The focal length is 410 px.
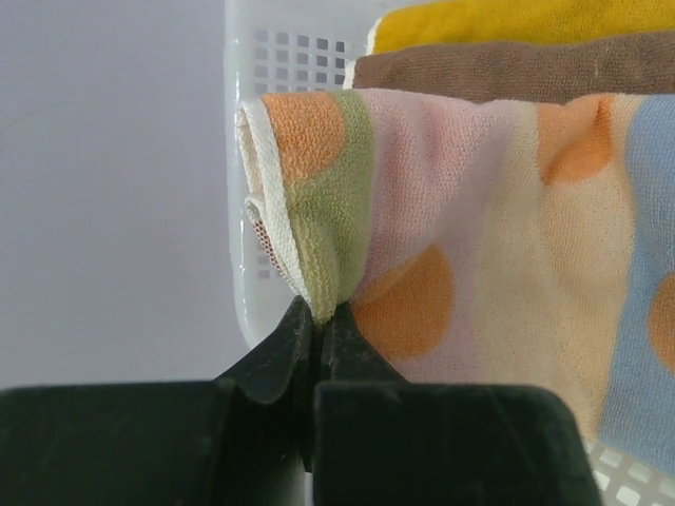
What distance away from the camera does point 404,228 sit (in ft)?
0.436

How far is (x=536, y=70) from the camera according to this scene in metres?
0.172

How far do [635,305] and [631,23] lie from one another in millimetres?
110

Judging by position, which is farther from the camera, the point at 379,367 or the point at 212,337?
the point at 212,337

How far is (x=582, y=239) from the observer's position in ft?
0.504

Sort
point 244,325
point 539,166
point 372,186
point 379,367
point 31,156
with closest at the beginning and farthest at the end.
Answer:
point 379,367
point 372,186
point 539,166
point 31,156
point 244,325

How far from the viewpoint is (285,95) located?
0.385 ft

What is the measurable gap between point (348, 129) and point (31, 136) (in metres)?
0.216

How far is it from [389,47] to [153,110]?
0.519 feet

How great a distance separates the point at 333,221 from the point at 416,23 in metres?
0.164

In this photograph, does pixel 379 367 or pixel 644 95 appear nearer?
pixel 379 367

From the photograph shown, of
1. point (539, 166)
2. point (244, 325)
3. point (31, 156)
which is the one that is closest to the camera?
point (539, 166)

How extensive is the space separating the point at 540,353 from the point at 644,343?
3.6 centimetres

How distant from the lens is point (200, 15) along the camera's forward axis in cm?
28.0

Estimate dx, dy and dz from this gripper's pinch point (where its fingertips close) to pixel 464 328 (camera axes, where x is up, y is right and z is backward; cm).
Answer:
(-1.0, 5.3, -0.7)

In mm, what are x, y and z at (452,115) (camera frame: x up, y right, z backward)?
(46, 36, -131)

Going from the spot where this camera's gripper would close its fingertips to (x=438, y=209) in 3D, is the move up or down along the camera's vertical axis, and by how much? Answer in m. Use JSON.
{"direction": "up", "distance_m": 0.032}

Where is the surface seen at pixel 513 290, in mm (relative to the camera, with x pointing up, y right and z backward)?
(-12, 67, -160)

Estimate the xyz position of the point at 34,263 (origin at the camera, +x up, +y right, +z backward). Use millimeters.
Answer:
(-2, -182, -243)

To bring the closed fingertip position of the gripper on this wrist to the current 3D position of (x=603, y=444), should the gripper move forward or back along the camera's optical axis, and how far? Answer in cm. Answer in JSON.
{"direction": "forward", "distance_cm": 2.2}

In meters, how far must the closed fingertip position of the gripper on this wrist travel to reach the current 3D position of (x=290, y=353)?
0.060

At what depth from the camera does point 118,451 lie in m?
0.030

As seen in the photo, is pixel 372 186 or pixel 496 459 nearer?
pixel 496 459

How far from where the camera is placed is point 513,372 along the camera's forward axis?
0.540ft

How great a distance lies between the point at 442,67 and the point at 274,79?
0.377 feet

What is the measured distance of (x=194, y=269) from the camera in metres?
0.307

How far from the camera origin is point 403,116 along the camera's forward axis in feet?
0.406
